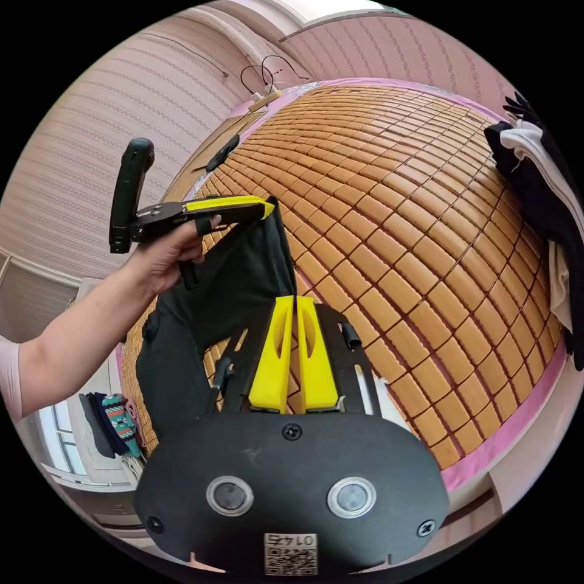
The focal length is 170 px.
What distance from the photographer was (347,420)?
0.046 m

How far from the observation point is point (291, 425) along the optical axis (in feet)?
0.150
